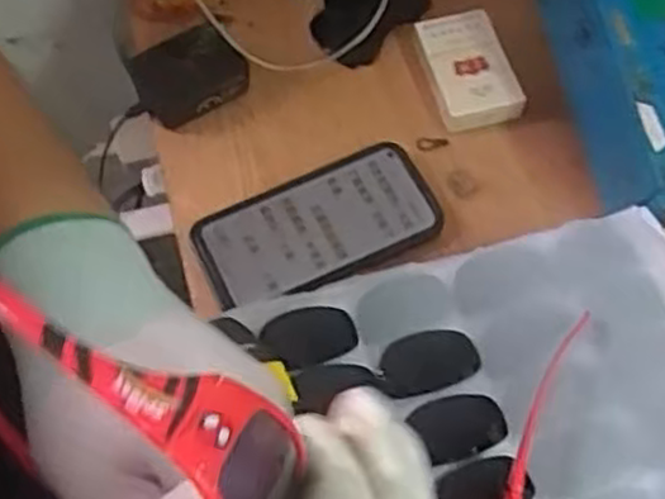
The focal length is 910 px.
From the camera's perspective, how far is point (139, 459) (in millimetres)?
277

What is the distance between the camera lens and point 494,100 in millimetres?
658

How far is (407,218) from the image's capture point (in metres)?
0.629

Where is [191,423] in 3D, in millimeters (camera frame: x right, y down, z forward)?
(-32, 39, 203)

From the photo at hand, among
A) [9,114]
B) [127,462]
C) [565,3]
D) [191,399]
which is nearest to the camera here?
[191,399]

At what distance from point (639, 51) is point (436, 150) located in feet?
0.523

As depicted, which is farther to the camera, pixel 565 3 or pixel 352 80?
pixel 352 80

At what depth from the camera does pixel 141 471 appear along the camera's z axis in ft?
0.910

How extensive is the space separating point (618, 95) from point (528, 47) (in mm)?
130

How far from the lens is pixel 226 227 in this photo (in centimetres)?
62.6

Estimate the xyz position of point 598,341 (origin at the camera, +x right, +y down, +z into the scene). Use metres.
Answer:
(0.144, 0.050, 0.502)

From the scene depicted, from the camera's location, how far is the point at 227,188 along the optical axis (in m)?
0.656

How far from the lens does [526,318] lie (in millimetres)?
502

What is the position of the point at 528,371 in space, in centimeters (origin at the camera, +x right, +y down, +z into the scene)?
(10.5, 6.6, 49.4)

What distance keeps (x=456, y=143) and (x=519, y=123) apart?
5.1 cm

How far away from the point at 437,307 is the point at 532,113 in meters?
0.240

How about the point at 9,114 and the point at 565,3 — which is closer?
the point at 9,114

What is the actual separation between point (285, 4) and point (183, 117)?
0.134 m

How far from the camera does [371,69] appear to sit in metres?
0.694

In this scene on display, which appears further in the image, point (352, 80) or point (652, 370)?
point (352, 80)

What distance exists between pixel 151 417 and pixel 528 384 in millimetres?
324

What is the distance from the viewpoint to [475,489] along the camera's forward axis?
47.4 centimetres

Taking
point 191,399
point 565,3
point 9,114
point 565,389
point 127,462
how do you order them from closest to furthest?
1. point 191,399
2. point 127,462
3. point 9,114
4. point 565,389
5. point 565,3
